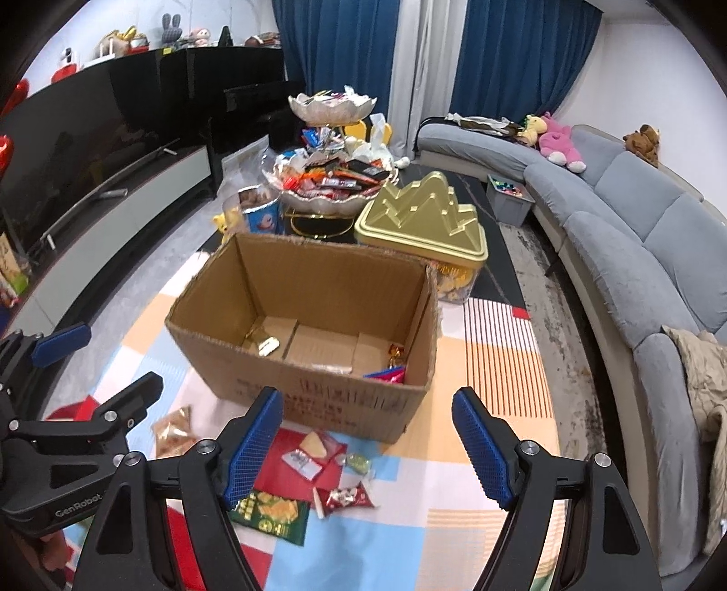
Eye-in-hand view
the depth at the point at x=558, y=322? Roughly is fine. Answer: About 1.01 meters from the camera.
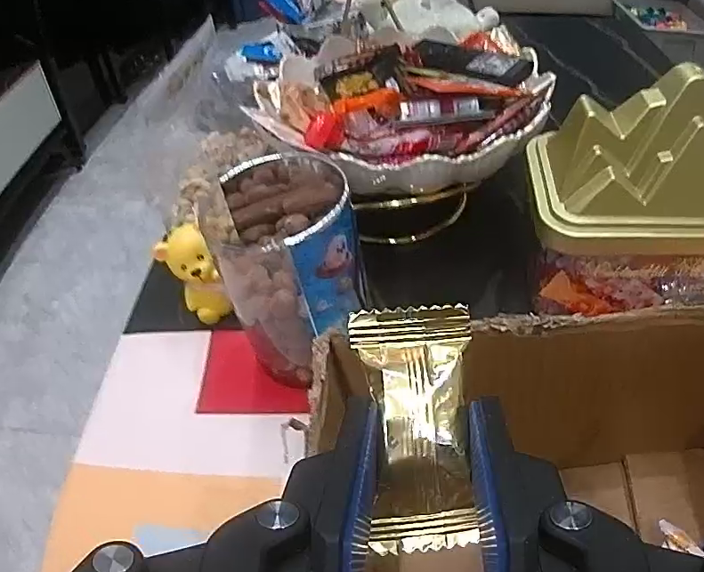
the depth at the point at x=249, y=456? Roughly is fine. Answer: About 0.37 meters from the camera.
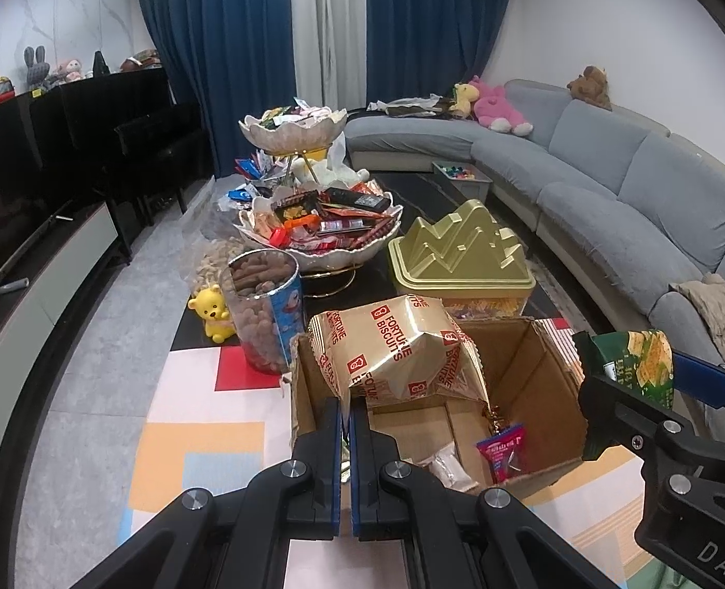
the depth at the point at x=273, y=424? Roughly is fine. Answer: About 0.35 meters from the camera.
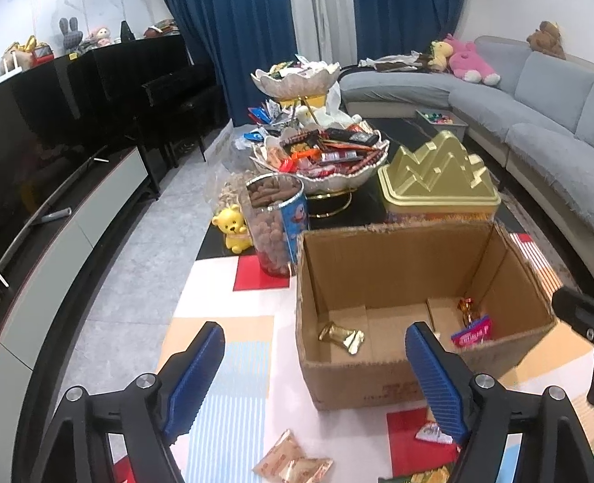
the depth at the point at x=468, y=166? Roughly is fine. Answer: About 0.37 meters from the camera.
